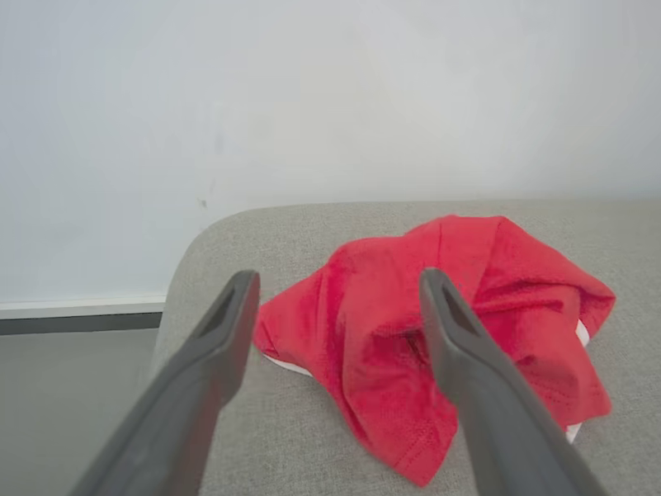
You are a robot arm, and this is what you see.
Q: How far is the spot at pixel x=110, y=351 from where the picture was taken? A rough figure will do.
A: In this image, the depth of the spot at pixel x=110, y=351 is roughly 66 cm.
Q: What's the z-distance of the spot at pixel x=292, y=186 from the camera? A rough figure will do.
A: In this image, the depth of the spot at pixel x=292, y=186 is roughly 57 cm.
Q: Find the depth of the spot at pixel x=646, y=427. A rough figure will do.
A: Measured from the camera, the spot at pixel x=646, y=427 is 21 cm away.
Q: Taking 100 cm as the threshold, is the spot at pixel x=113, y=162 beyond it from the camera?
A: no
